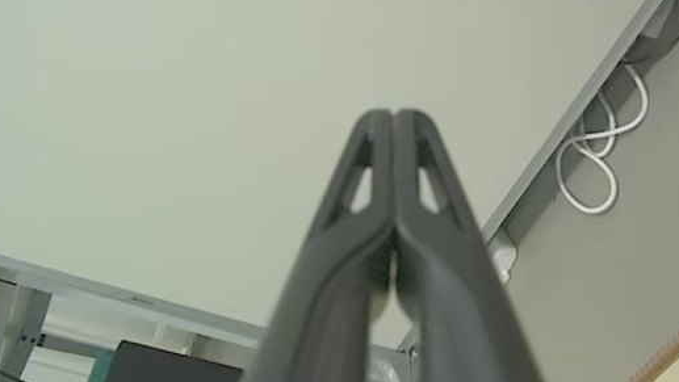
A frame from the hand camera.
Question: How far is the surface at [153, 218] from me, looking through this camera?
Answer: Depth: 93.1 centimeters.

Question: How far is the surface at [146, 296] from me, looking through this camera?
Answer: Depth: 102.6 centimeters.

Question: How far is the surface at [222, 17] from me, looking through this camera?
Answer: Depth: 73.8 centimeters.

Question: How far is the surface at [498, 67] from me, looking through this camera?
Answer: Depth: 77.9 centimeters.

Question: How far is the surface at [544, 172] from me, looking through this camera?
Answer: Depth: 97.3 centimeters.

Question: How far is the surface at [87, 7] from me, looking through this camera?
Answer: Depth: 73.1 centimeters.

